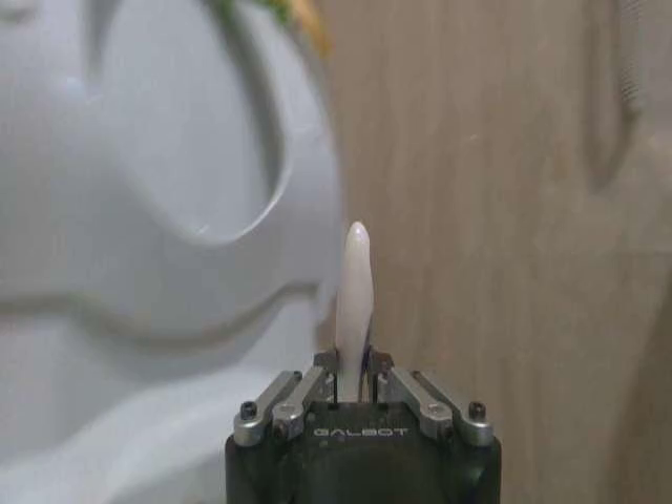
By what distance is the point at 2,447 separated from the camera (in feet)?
0.741

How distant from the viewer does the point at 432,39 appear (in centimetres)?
71.1

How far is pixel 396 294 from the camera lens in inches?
29.83

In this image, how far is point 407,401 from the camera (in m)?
0.138

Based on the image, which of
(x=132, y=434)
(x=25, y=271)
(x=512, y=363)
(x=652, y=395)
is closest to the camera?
(x=25, y=271)

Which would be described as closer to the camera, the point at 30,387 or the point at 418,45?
the point at 30,387

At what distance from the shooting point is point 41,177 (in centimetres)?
23.4

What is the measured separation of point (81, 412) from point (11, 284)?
3.50 inches

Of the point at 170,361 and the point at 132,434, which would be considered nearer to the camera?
the point at 132,434

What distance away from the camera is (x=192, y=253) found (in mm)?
309

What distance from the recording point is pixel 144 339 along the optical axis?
0.968ft

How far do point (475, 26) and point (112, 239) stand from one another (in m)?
0.673

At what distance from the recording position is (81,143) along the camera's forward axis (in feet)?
0.821

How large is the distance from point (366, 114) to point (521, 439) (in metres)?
0.606

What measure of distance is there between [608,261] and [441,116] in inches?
13.86

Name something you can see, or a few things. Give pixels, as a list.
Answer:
- toilet brush [354,299]

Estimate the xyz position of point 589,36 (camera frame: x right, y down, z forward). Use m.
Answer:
(0.400, -0.263, 0.535)

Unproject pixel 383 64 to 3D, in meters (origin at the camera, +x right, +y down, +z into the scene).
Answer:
(0.104, -0.336, 0.788)
